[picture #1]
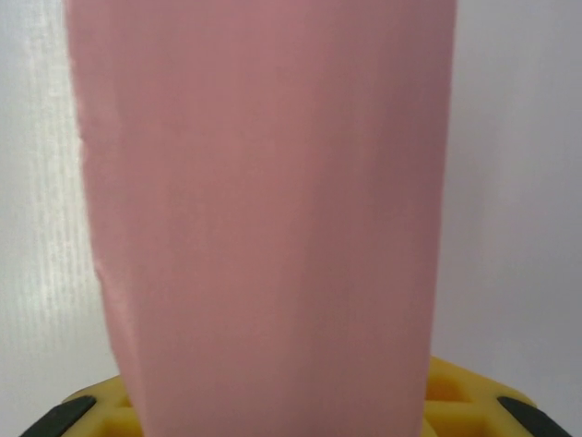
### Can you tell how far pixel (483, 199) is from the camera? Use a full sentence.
Looking through the camera, pixel (483, 199) is about 0.145 m away.

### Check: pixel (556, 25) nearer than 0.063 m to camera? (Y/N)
N

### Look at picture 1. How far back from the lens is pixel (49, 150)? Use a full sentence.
From the lens, pixel (49, 150) is about 0.132 m away.

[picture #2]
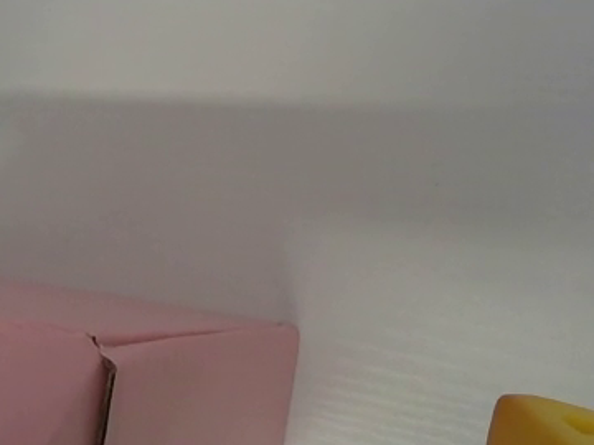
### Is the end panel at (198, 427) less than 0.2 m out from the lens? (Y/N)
Y

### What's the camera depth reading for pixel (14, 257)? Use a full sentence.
Pixel (14, 257) sits 0.234 m from the camera.

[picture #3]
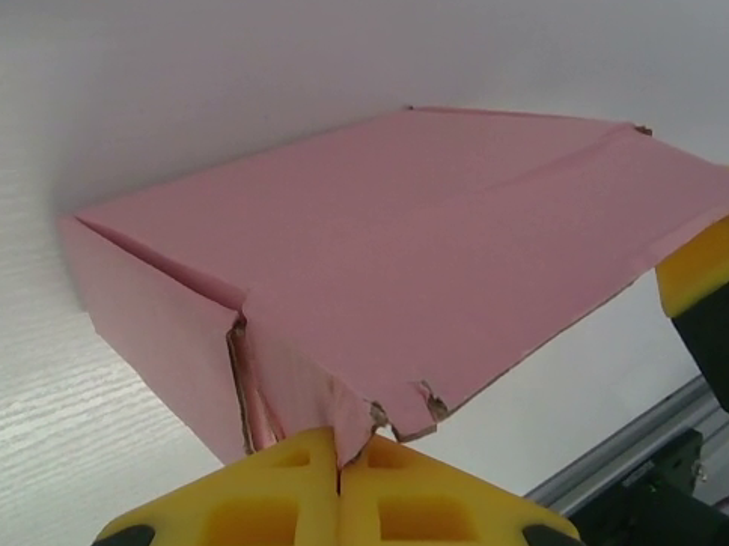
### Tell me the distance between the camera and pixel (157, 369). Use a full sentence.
The depth of pixel (157, 369) is 0.145 m.

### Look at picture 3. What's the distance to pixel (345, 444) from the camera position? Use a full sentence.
Pixel (345, 444) is at a depth of 0.082 m.

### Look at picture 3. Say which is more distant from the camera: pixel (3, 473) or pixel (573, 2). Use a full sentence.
Comparing pixel (573, 2) and pixel (3, 473), the more distant object is pixel (573, 2).

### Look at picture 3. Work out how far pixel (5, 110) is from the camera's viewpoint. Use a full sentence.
Judging by eye, pixel (5, 110) is 0.158 m from the camera.

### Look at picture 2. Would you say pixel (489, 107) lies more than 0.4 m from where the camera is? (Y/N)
N

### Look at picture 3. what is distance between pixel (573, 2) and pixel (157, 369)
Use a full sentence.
Pixel (573, 2) and pixel (157, 369) sit about 0.276 m from each other.

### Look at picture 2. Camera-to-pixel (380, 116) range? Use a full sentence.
The estimated depth of pixel (380, 116) from the camera is 0.198 m.

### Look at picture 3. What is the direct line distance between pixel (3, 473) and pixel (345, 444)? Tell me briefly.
Straight-line distance, pixel (3, 473) to pixel (345, 444): 0.159 m.

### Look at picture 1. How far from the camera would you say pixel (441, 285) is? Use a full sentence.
The range from the camera to pixel (441, 285) is 0.153 m.

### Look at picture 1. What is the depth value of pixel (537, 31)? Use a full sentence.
Seen from the camera, pixel (537, 31) lies at a depth of 0.132 m.

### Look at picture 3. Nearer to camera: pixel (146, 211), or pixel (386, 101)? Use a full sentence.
Depth-wise, of pixel (146, 211) and pixel (386, 101), the nearer is pixel (146, 211).

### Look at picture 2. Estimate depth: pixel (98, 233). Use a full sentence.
Pixel (98, 233) sits 0.224 m from the camera.

